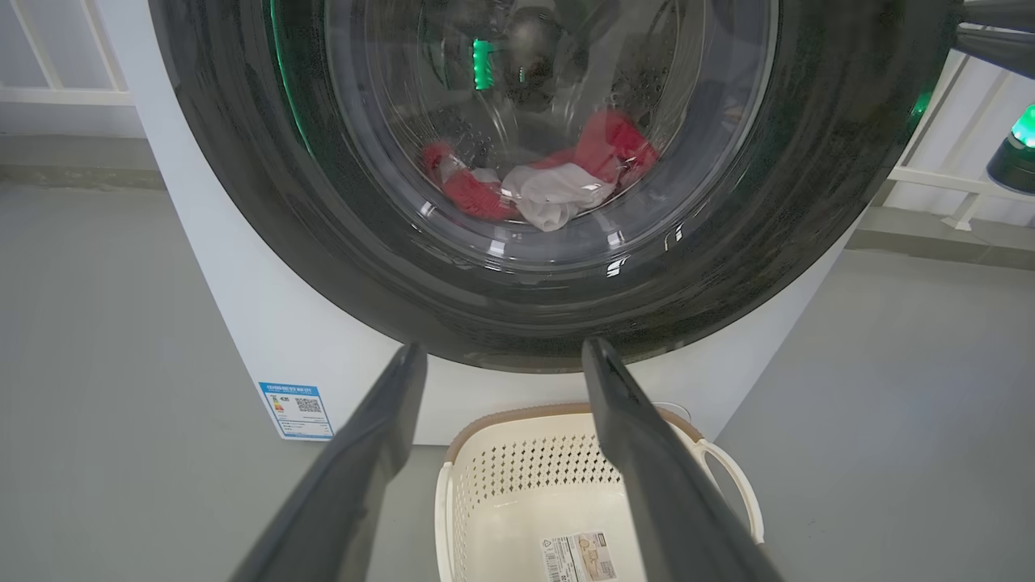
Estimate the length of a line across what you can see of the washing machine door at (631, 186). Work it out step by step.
Real span: about 45.7 cm
Endpoints: (222, 186), (878, 186)
Span in the image = 878 - 222 = 656 px
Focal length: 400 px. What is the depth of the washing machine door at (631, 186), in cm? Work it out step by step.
Depth = focal length * real span / span in the image = 400 * 45.7 / 656 = 27.9 cm
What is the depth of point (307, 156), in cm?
27.7
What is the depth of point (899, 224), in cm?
112.5
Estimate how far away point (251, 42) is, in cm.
23.7
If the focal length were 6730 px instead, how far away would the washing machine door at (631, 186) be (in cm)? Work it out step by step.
Depth = focal length * real span / span in the image = 6730 * 45.7 / 656 = 468.8 cm
